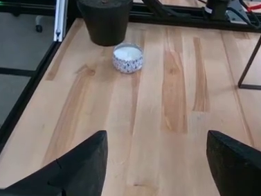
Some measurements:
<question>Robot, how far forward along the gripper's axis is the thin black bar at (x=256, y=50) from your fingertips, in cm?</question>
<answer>28.7 cm.</answer>
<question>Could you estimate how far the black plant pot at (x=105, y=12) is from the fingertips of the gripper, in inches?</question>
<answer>15.2 in.</answer>
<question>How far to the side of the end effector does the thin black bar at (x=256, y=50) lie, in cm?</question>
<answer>Right: 18.1 cm.</answer>
